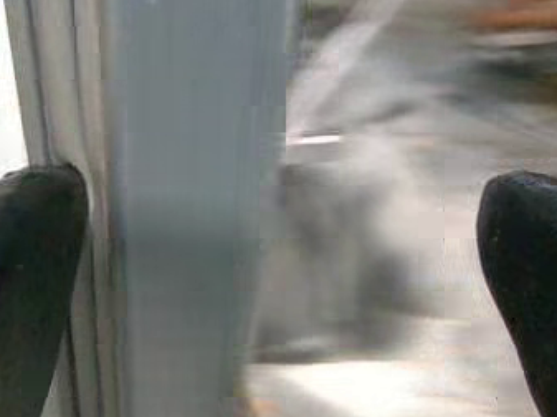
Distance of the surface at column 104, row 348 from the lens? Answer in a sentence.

The picture puts the surface at column 104, row 348 at a depth of 11.4 cm.

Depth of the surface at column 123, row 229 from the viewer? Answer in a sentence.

From the lens, the surface at column 123, row 229 is about 10.4 cm away.

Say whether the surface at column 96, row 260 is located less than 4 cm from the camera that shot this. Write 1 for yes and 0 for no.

0

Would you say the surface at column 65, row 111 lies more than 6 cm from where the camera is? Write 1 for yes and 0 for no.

1

